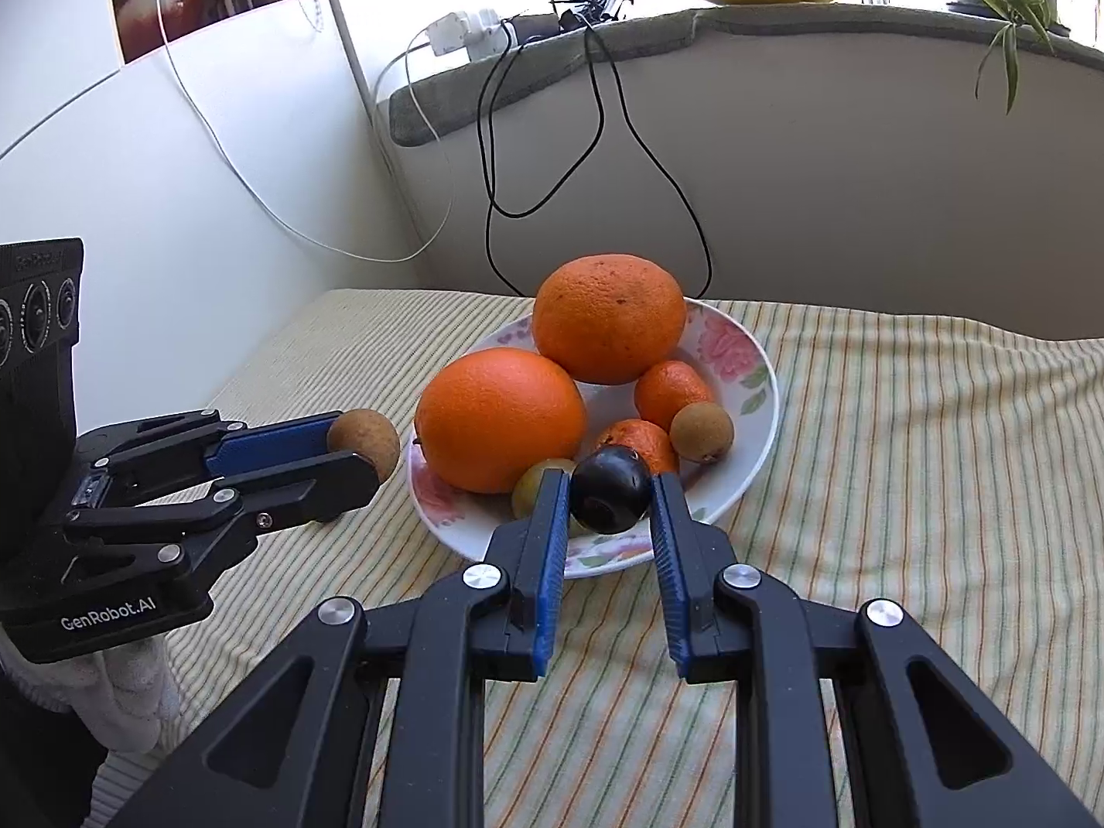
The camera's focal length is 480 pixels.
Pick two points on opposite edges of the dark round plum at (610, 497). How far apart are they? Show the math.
Physical size ≈ 2.3 cm
Edge pixels: (610, 446), (610, 534)
Apparent size = 534 − 446 = 88 px
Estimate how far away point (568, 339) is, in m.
0.212
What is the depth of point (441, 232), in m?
0.630
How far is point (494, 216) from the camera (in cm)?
57.3
